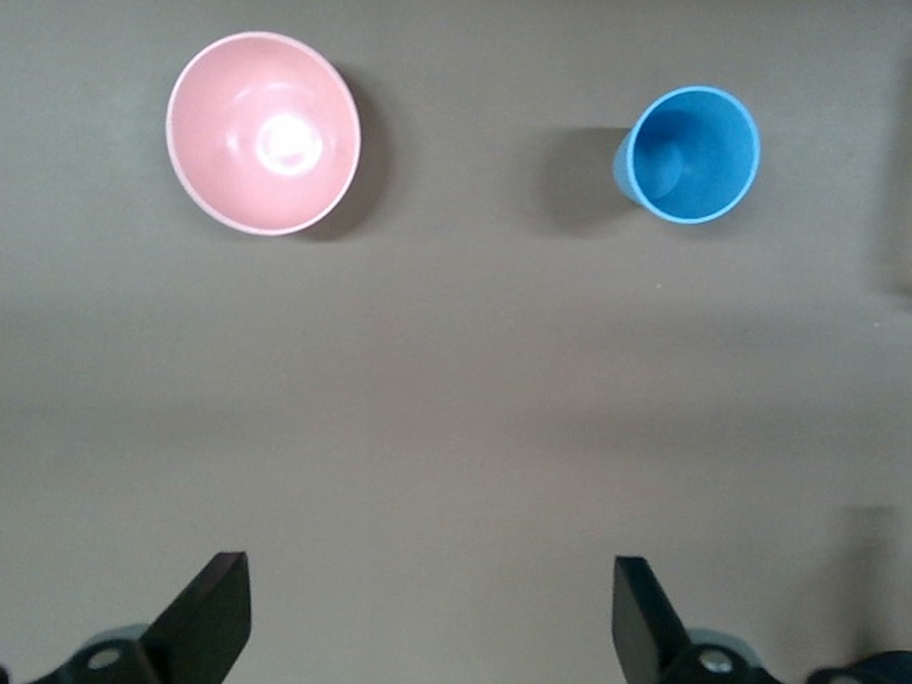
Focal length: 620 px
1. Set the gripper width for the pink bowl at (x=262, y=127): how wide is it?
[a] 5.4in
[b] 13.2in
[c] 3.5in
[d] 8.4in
a
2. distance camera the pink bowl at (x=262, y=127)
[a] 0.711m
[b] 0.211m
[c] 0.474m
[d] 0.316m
c
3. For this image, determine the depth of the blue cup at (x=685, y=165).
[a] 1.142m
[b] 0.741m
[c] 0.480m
c
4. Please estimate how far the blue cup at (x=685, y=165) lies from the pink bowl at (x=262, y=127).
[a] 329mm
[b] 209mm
a
